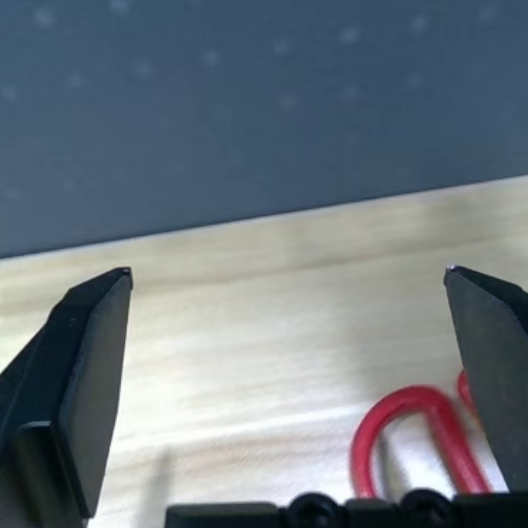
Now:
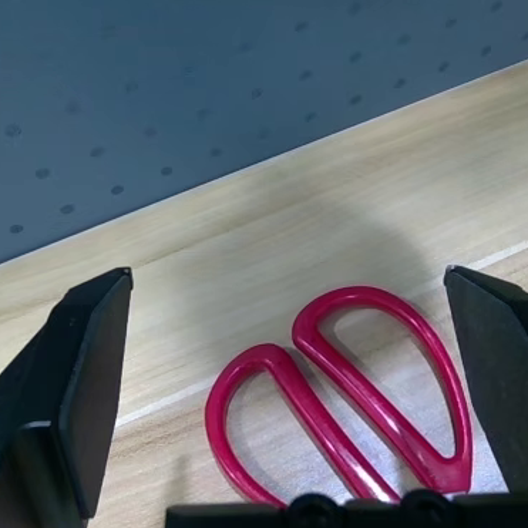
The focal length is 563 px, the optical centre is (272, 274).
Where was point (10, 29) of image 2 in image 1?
[259, 11]
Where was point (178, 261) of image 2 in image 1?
[343, 270]
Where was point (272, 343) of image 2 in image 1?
[434, 386]
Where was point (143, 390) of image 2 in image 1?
[288, 398]
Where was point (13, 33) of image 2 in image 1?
[260, 16]
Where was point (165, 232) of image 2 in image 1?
[335, 238]
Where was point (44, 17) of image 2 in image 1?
[296, 5]
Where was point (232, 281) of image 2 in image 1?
[398, 306]
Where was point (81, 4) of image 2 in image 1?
out of view
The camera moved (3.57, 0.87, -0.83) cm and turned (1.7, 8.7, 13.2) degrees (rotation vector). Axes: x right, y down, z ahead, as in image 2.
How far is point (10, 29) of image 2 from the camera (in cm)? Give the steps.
Same point in image 1: (259, 11)
Lens distortion: small
With the camera's turn undone = (259, 11) rotated by (-1.7, -8.7, -13.2) degrees = (115, 45)
Disparity in x = 115 - 10 = 105 px
Pixels from centre = 115 - 272 = -157 px
Depth = (focal length * move right - pixels from centre * move ahead) / disparity = (563 * 3.57 - (-157) * (-0.83)) / 105 = (2009.91 - 130.31) / 105 = 1879.6 / 105 = 17.9 cm
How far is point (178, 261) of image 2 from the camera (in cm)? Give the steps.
Same point in image 1: (343, 270)
Lens distortion: small
With the camera's turn undone = (343, 270) rotated by (-1.7, -8.7, -13.2) degrees = (257, 280)
Disparity in x = 257 - 178 = 79 px
Pixels from centre = 257 - 272 = -15 px
Depth = (focal length * move right - pixels from centre * move ahead) / disparity = (563 * 3.57 - (-15) * (-0.83)) / 79 = (2009.91 - 12.45) / 79 = 1997.46 / 79 = 25.3 cm
